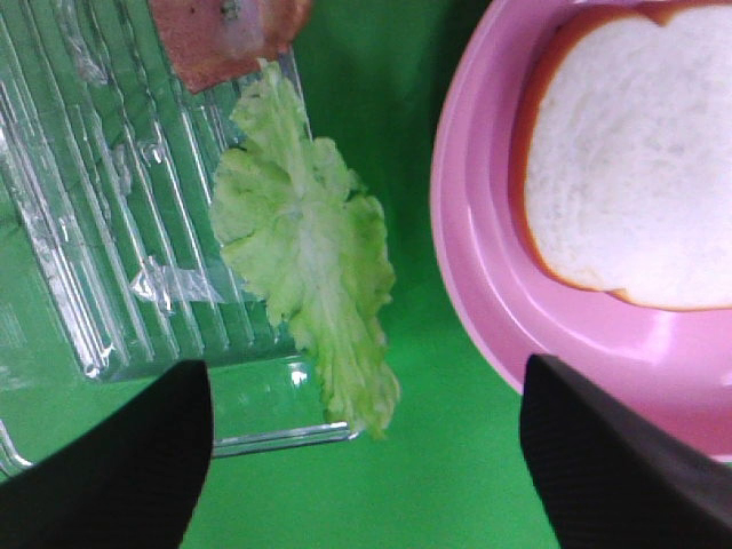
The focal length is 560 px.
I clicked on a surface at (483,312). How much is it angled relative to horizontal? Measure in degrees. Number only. 57
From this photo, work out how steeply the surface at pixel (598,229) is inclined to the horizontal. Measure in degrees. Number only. 7
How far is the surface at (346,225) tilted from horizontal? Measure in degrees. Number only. 52
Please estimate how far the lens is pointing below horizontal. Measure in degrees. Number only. 67
